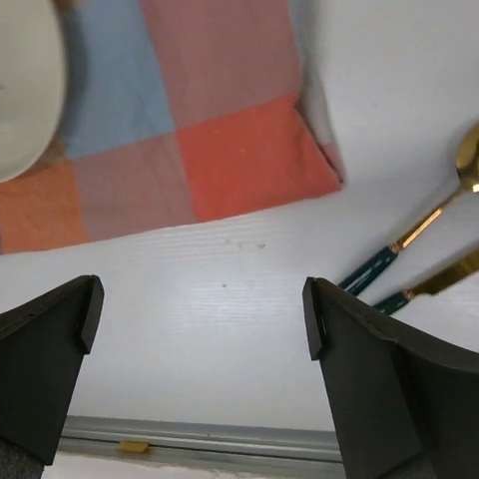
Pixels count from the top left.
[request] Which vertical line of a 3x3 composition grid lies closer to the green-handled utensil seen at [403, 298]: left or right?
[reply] right
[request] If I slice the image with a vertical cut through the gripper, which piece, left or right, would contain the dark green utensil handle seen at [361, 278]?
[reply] right
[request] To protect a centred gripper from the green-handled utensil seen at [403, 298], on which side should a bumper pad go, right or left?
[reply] right
